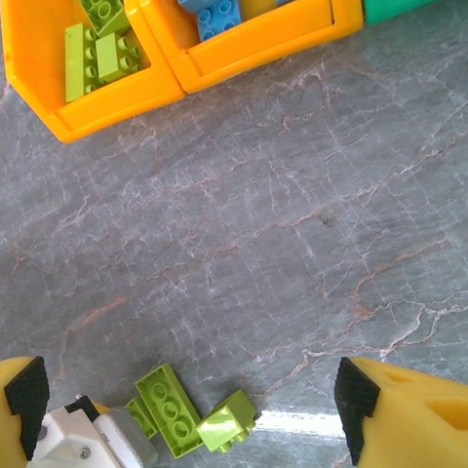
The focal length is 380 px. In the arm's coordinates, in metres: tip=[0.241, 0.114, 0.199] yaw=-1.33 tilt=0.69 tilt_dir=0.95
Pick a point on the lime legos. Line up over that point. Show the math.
Lime legos: pixel (171, 409)
Spot straight below the gripper: (320, 294)
Error right in the image ≈ -0.112 m
Error up in the image ≈ -0.094 m
Image right, in the arm's axes = (cos(yaw), sin(yaw)) = (cos(-1.33), sin(-1.33)) = (0.238, -0.971)
Image up, in the arm's axes = (-sin(yaw), cos(yaw)) = (0.971, 0.238)
Move = error right · image right + error up · image up = -0.112 · (0.238, -0.971) + (-0.094) · (0.971, 0.238) = (-0.118, 0.086) m
Target = tip + move = (0.241, 0.114) + (-0.118, 0.086) = (0.123, 0.200) m
Distance to move = √((-0.118)² + 0.086²) = 0.146 m
Already lined up (within 0.02 m)? 0.146 ≥ 0.02, so no
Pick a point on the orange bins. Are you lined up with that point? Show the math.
Orange bins: pixel (107, 107)
Spot straight below the gripper: (320, 294)
Error right in the image ≈ -0.148 m
Error up in the image ≈ 0.140 m
Image right, in the arm's axes = (cos(yaw), sin(yaw)) = (cos(-1.33), sin(-1.33)) = (0.238, -0.971)
Image up, in the arm's axes = (-sin(yaw), cos(yaw)) = (0.971, 0.238)
Move = error right · image right + error up · image up = -0.148 · (0.238, -0.971) + 0.140 · (0.971, 0.238) = (0.101, 0.177) m
Target = tip + move = (0.241, 0.114) + (0.101, 0.177) = (0.342, 0.291) m
Distance to move = √(0.101² + 0.177²) = 0.204 m
Lined up (within 0.02 m)? 0.204 ≥ 0.02, so no
